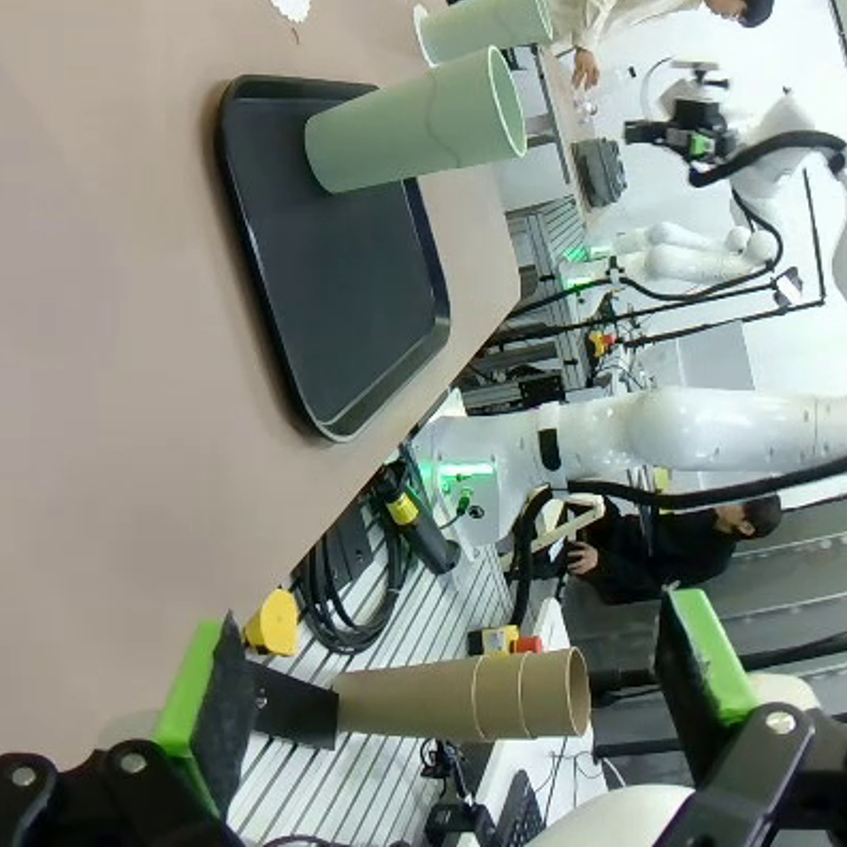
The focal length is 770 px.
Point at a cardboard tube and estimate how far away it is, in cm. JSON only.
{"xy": [555, 698], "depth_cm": 63.7}
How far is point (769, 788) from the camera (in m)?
0.084
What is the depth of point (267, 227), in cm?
50.0
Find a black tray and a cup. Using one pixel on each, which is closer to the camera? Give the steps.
Black tray: at (348, 276), depth ≈ 61.9 cm
Cup: at (453, 116), depth ≈ 51.9 cm
Comparison: 51.9 < 61.9
Closer to the camera: cup
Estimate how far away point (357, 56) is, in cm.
74.4
